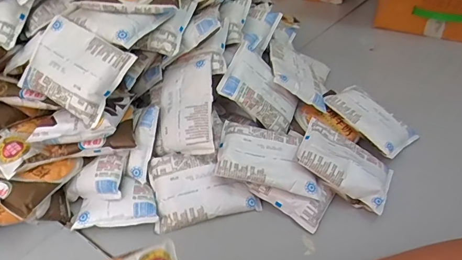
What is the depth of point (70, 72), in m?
0.423
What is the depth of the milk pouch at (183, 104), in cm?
48.8
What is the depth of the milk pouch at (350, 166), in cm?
47.9
